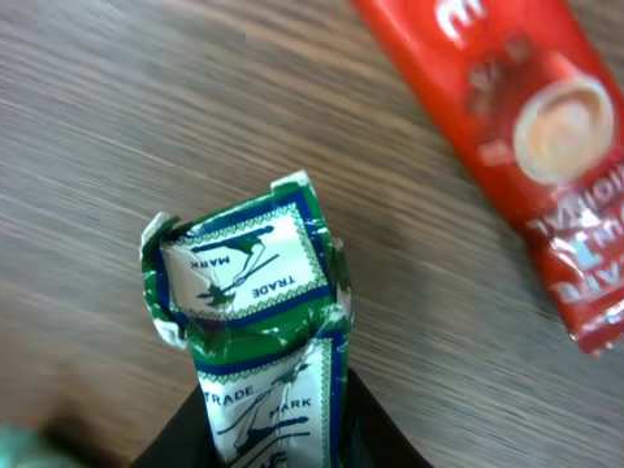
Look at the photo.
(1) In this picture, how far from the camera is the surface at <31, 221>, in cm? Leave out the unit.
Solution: 10.3
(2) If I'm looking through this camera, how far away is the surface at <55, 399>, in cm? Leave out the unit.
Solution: 12.4
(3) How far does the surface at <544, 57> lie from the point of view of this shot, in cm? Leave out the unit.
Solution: 7.6
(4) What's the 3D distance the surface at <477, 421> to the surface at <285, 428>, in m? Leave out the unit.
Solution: 0.072
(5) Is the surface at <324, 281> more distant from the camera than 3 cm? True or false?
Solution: True
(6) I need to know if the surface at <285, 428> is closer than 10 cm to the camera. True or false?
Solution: True
